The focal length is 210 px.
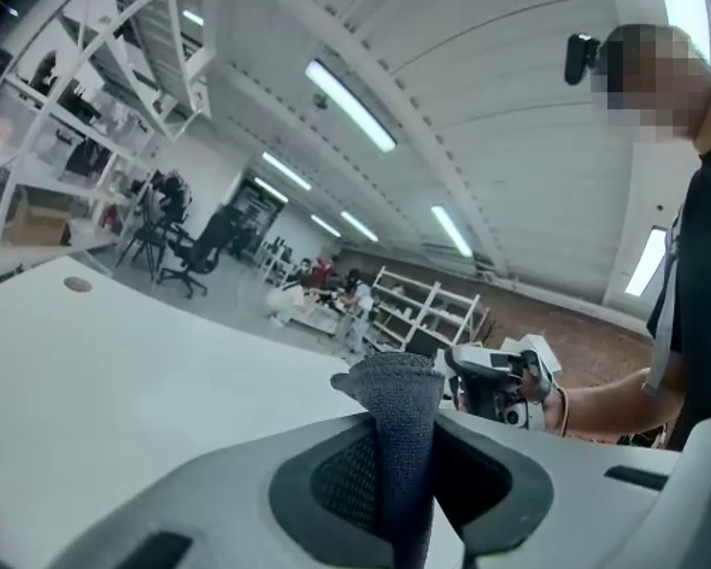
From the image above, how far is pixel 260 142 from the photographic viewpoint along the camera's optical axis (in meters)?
4.964

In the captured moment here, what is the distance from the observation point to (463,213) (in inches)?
122.35

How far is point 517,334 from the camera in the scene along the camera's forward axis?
335.5 centimetres

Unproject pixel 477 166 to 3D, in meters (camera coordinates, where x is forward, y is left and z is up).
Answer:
(2.269, -1.459, 1.531)

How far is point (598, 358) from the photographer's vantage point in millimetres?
2059

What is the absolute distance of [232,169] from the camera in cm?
560.5

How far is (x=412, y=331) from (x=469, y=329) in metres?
1.233

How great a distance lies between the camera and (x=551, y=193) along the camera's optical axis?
177.9 centimetres

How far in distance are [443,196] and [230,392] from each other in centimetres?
379.6

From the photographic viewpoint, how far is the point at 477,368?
0.214 m

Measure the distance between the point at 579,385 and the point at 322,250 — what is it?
6.844m

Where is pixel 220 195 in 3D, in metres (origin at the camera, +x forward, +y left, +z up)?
(5.667, 3.853, 2.526)

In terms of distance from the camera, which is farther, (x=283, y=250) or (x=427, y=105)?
(x=283, y=250)

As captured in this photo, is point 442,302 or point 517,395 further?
point 442,302

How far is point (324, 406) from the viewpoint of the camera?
437mm

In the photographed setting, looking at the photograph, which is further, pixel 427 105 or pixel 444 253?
pixel 444 253

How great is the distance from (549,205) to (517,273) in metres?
2.462
